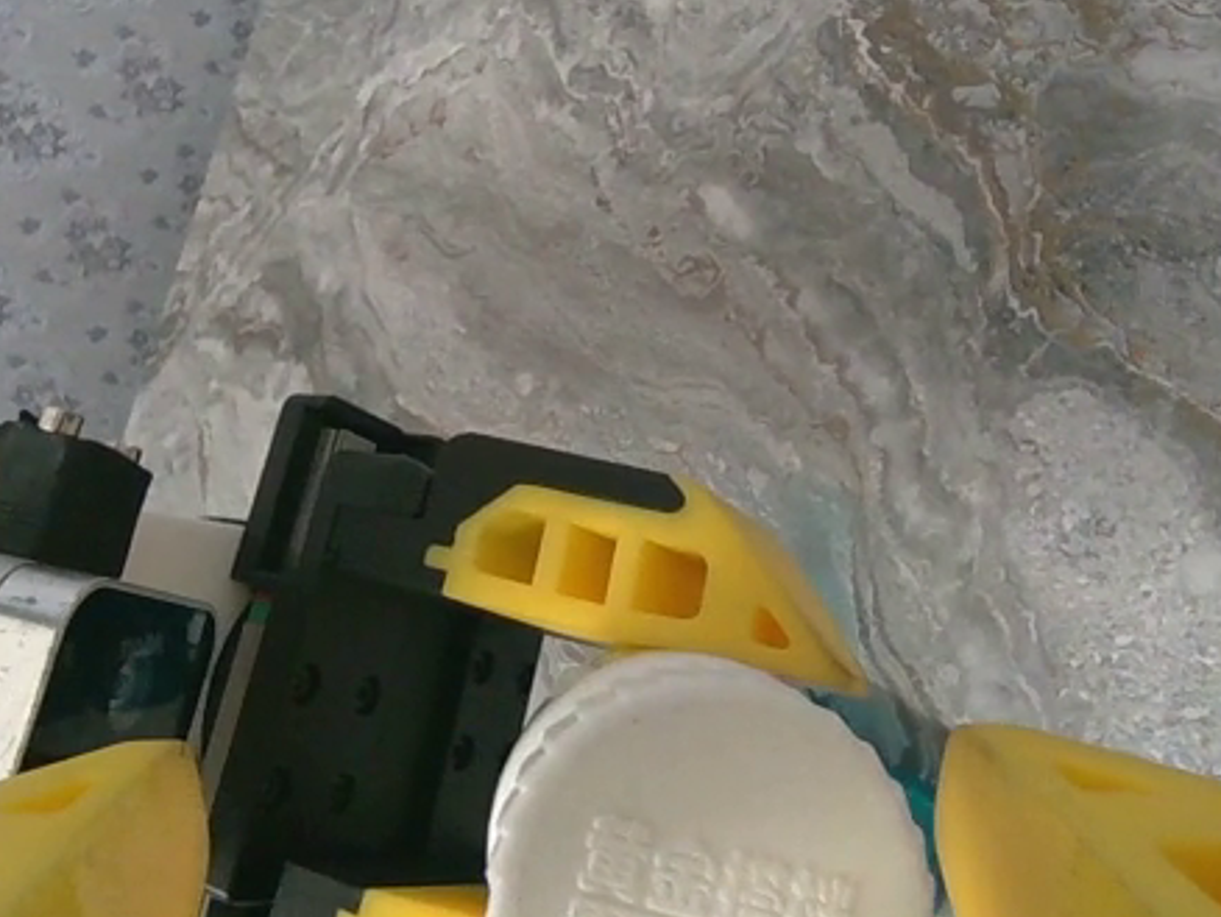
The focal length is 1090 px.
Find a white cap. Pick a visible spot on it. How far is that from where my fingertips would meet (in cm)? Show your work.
Where the fingertips would meet: pixel (570, 786), depth: about 9.3 cm
White cap: pixel (706, 862), depth: about 10.0 cm
Forward = object depth - fingertip depth = 10.0 - 9.3 = 0.7 cm
Right of the fingertips: about 1.3 cm
Down from the fingertips: about 0.9 cm
Total distance = sqrt(forward^2 + right^2 + down^2) = sqrt(0.7^2 + 1.3^2 + 0.9^2) = 1.7 cm
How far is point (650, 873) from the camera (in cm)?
10.0
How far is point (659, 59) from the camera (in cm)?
44.7
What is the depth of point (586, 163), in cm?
46.4
